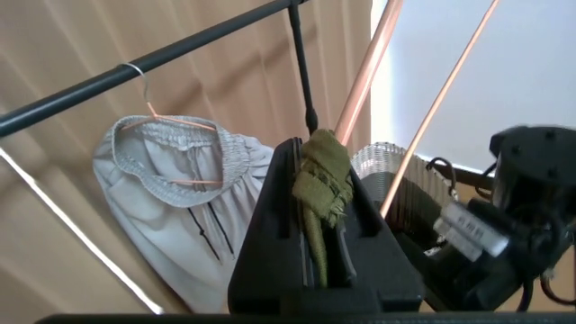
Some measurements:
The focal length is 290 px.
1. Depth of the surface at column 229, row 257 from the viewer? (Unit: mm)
617 mm
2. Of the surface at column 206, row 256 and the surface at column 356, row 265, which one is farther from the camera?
the surface at column 206, row 256
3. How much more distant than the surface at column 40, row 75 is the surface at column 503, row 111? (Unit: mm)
735 mm
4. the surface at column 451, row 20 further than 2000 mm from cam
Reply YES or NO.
NO
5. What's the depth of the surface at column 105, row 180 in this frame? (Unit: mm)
584 mm
